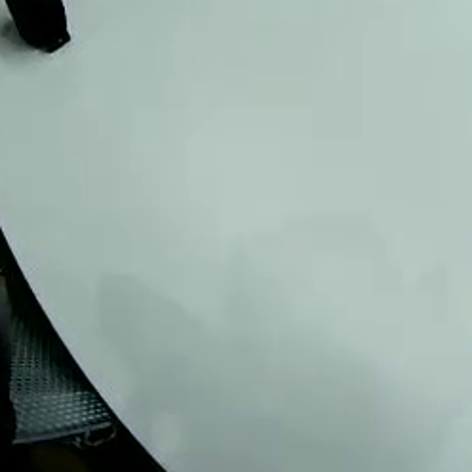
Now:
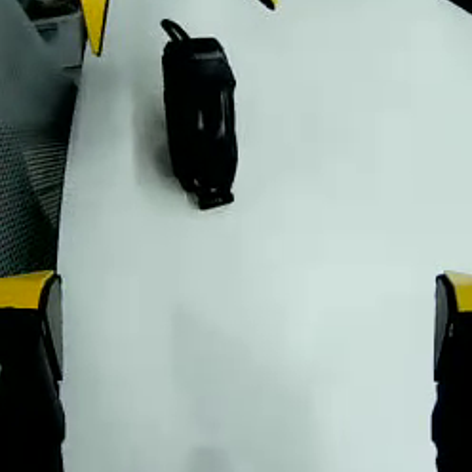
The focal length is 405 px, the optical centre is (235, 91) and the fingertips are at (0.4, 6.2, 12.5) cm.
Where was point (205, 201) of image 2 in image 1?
[51, 46]
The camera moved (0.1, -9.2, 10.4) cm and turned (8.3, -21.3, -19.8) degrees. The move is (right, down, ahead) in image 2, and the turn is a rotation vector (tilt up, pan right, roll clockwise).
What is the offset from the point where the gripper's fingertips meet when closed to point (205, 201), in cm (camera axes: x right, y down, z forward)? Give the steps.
In image 1: (51, 46)
Lens distortion: too large to triangulate
Estimated depth ~ 25.8 cm
Right of the camera ~ -2.0 cm
Down from the camera ~ 7.2 cm
Offset = (right, down, depth) - fingertips = (-2.0, 7.2, 25.8) - (0.4, 6.2, 12.5) = (-2.4, 1.0, 13.3) cm
Would closing now pinch that exact spot? no
